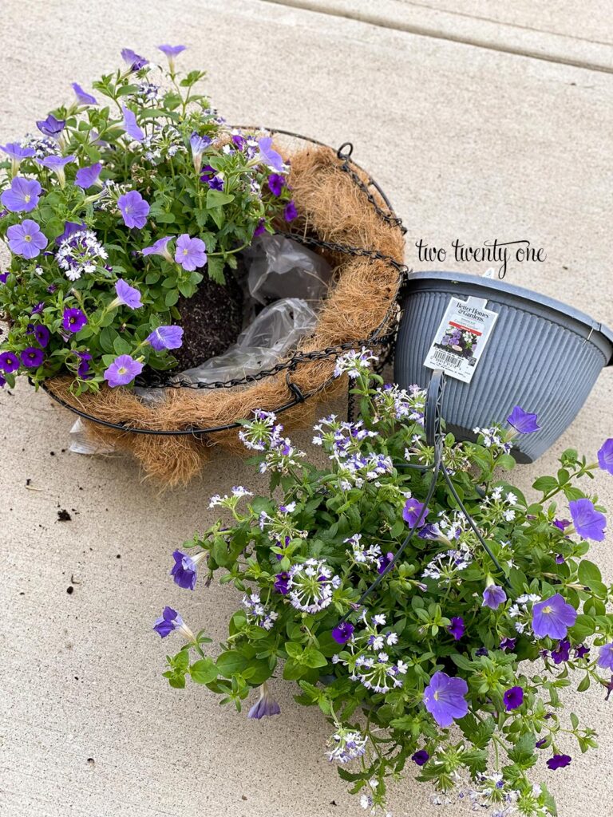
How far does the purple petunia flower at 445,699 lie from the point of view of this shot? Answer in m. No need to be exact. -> 1.24 meters
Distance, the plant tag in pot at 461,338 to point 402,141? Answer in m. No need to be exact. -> 0.47 meters
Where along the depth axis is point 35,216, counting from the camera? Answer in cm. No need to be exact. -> 141 centimeters
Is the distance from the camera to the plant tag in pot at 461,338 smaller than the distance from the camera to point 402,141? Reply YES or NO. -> YES
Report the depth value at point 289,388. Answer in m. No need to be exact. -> 1.45 meters
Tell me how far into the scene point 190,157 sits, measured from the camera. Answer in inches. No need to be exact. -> 58 inches
